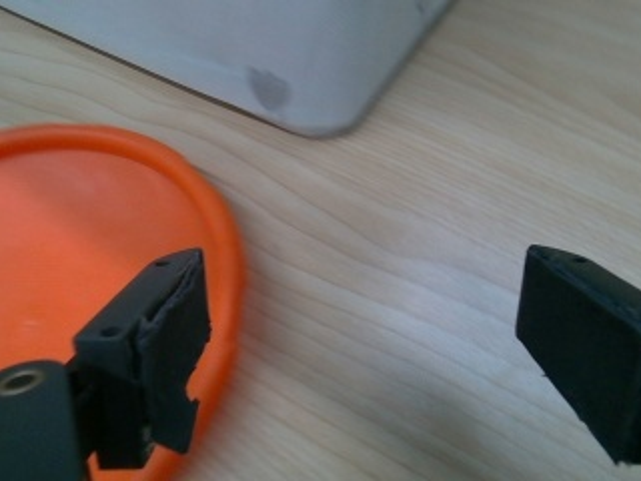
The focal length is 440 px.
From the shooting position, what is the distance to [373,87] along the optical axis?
0.570 feet

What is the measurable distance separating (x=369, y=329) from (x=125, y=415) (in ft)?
0.291

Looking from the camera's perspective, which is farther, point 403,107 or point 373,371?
point 403,107

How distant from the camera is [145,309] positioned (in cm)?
7.0

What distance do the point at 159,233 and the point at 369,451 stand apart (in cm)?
10.4

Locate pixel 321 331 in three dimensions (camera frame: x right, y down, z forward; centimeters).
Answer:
(0.0, 3.0, 14.2)

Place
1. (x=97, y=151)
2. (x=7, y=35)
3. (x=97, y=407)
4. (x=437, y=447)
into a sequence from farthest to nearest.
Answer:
(x=7, y=35)
(x=97, y=151)
(x=437, y=447)
(x=97, y=407)

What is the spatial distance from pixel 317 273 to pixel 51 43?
199mm

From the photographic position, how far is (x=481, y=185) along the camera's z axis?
0.538ft

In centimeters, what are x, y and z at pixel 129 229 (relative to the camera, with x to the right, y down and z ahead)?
(-7.2, -0.4, 16.4)

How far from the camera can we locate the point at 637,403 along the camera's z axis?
0.064m

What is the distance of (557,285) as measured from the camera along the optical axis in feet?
0.271

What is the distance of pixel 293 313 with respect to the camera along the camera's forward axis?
14.6 centimetres

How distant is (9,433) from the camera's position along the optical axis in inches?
2.04

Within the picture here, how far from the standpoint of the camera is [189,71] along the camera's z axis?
183 mm

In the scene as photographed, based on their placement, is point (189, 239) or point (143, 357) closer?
point (143, 357)

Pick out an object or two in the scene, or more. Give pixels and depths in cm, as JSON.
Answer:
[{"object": "orange plate", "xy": [31, 271], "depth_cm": 15.8}]

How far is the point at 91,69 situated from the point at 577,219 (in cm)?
23.0
